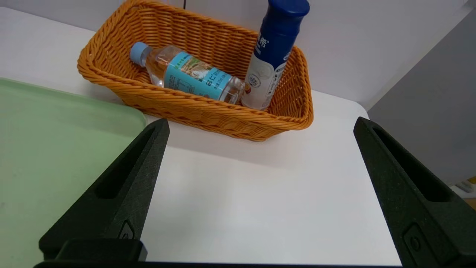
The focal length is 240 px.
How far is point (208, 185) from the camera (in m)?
0.31
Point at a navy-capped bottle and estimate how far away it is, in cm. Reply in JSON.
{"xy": [286, 12], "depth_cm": 25.8}
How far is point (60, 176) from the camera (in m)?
0.27
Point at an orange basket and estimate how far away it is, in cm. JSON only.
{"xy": [147, 21], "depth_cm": 38.6}
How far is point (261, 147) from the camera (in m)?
0.37
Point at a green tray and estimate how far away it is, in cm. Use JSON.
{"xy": [68, 131], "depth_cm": 30.3}
